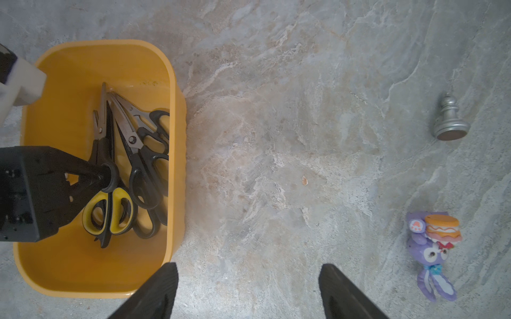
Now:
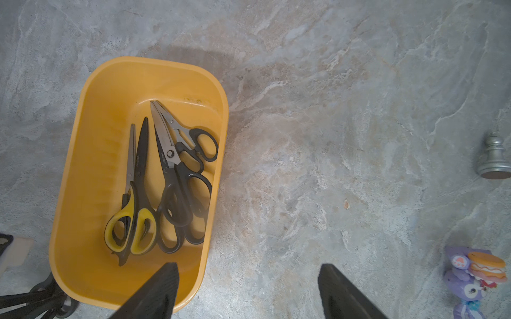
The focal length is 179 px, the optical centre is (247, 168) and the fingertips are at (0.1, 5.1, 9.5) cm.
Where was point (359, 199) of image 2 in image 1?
[317, 174]
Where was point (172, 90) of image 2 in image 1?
[125, 76]
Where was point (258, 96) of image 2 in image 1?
[208, 80]
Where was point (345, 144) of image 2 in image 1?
[299, 120]
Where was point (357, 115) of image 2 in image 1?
[310, 89]
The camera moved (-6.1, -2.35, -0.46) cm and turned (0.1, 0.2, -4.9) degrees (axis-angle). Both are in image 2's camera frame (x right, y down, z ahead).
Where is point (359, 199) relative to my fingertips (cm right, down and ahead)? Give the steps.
Match in image 1: (317, 174)
Lens distortion: small
Corrected for the turn = (317, 174) rotated by (-0.1, -0.2, 4.9) degrees = (316, 180)
Shift in x = 316 − 359 = -43 px
Pixels from centre = 316 − 247 = 69 px
Depth = (focal length × move right − pixels from centre × move ahead) / shift = (179 × (-6.1) − 69 × (-0.46)) / (-43) = (-1091.9 − (-31.74)) / (-43) = -1060.16 / (-43) = 24.7 cm
Right of the camera ≈ 15.5 cm
Down from the camera ≈ 3.9 cm
From the fingertips = (right, down, depth) − fingertips = (15.5, 3.9, 24.7) − (0.1, 5.1, 9.5) = (15.4, -1.2, 15.2) cm
Between the fingers? no
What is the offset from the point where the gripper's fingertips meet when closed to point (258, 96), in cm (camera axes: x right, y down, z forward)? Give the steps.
Match in image 1: (208, 80)
Lens distortion: small
Corrected for the turn = (208, 80) rotated by (-0.1, -0.2, 4.9) degrees = (215, 77)
Shift in x = 215 − 258 = -43 px
Pixels from centre = 215 − 247 = -32 px
Depth = (focal length × move right − pixels from centre × move ahead) / shift = (179 × (-6.1) − (-32) × (-0.46)) / (-43) = (-1091.9 − 14.72) / (-43) = -1106.62 / (-43) = 25.7 cm
Right of the camera ≈ 1.5 cm
Down from the camera ≈ -9.7 cm
From the fingertips = (right, down, depth) − fingertips = (1.5, -9.7, 25.7) − (0.1, 5.1, 9.5) = (1.4, -14.8, 16.2) cm
Between the fingers? no
